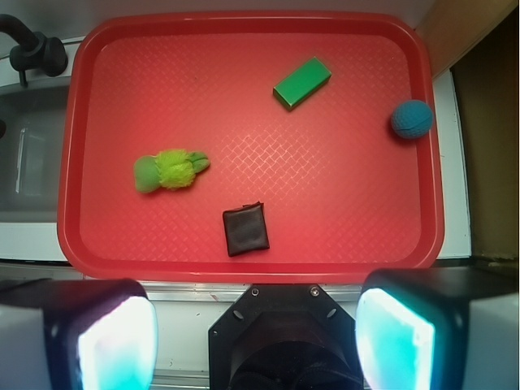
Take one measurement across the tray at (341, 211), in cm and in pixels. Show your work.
Actual span ≈ 42.0 cm
Edge pixels: (63, 147), (437, 147)
Span in pixels = 437 - 63 = 374 px
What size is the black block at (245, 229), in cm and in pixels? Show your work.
Actual span ≈ 4.6 cm
Edge pixels: (242, 207), (249, 251)
Span in pixels = √((249 - 242)² + (251 - 207)²) = 45 px
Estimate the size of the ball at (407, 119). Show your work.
Actual span ≈ 4.3 cm
Edge pixels: (391, 119), (433, 119)
Span in pixels = 433 - 391 = 42 px
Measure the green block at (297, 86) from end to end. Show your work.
Actual span ≈ 6.9 cm
Edge pixels: (279, 101), (325, 65)
Span in pixels = √((325 - 279)² + (101 - 65)²) = 58 px
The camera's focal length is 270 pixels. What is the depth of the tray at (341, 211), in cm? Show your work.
Depth = focal length · actual span / span in pixels = 270 · 42.0 / 374 = 30.3 cm
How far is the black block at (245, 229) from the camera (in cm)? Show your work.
Depth = focal length · actual span / span in pixels = 270 · 4.6 / 45 = 27.6 cm
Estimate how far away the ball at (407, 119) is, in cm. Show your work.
Depth = focal length · actual span / span in pixels = 270 · 4.3 / 42 = 27.6 cm
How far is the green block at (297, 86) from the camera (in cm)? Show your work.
Depth = focal length · actual span / span in pixels = 270 · 6.9 / 58 = 32.1 cm
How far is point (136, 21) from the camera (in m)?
0.312
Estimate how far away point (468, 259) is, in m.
0.288
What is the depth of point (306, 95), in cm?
30.1
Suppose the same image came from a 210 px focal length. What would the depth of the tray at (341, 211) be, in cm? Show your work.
Depth = focal length · actual span / span in pixels = 210 · 42.0 / 374 = 23.6 cm
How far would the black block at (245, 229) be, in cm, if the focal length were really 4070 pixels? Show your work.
Depth = focal length · actual span / span in pixels = 4070 · 4.6 / 45 = 416.0 cm
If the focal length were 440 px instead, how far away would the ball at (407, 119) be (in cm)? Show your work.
Depth = focal length · actual span / span in pixels = 440 · 4.3 / 42 = 45.0 cm
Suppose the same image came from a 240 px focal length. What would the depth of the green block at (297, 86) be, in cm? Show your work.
Depth = focal length · actual span / span in pixels = 240 · 6.9 / 58 = 28.6 cm
